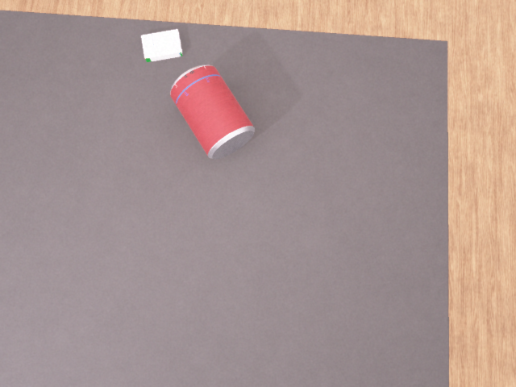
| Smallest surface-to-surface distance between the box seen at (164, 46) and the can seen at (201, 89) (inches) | 2.3 |
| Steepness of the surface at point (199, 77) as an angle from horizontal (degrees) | 10 |
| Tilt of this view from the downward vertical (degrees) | 11 |
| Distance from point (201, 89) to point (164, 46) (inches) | 5.1 |
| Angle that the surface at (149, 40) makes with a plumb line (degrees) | 90 |
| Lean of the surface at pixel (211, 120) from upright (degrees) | 73 |
